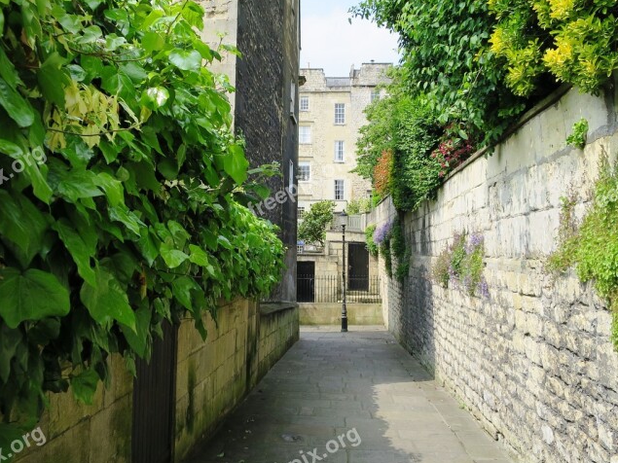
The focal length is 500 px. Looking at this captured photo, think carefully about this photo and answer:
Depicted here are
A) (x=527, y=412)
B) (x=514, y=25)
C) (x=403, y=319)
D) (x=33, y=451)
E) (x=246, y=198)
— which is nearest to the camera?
(x=33, y=451)

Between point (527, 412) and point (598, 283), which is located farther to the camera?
point (527, 412)

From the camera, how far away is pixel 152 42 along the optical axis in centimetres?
168

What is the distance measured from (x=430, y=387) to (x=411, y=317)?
349cm

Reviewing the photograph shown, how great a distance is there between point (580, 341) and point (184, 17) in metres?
3.20

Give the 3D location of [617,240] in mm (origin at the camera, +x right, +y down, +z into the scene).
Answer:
(1798, 54, 2853)

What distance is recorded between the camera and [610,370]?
3.02 m

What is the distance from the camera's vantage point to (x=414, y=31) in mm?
5270

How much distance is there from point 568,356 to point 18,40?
3.78 m

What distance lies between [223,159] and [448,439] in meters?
4.46

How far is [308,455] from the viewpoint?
4834 mm

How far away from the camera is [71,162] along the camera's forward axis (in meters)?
1.35

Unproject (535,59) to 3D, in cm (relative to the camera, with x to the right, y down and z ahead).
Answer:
(168, -127, 361)

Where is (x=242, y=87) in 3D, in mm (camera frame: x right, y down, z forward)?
(-1152, -2525, 8689)

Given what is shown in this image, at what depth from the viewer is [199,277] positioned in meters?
3.43

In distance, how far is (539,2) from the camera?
3.10 m

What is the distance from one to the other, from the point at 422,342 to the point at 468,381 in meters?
3.56

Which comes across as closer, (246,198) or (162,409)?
(246,198)

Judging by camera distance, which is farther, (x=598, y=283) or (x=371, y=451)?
(x=371, y=451)

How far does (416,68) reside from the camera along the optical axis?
5.59 m

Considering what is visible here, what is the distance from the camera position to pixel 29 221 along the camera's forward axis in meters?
1.11

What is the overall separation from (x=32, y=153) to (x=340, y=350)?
11.5 metres

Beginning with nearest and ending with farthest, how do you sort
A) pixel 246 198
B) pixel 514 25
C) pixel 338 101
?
pixel 246 198 → pixel 514 25 → pixel 338 101
